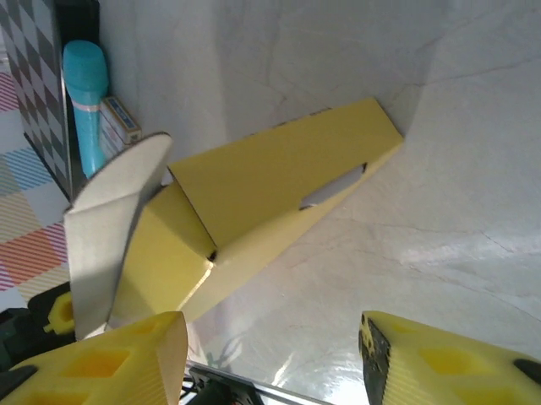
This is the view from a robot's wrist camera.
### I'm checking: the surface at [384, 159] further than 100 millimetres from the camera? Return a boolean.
true

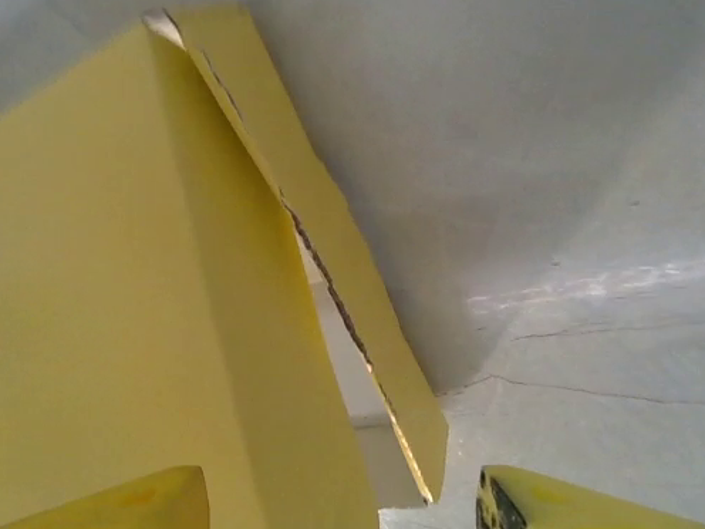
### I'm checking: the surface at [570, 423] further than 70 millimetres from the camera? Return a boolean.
true

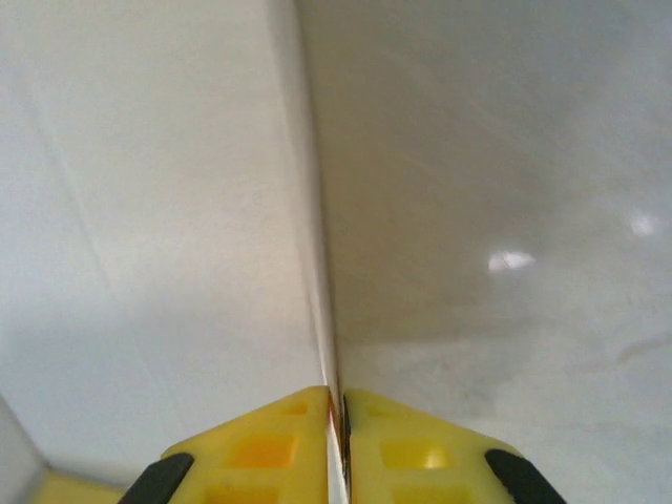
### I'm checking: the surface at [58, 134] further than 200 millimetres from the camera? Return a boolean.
false

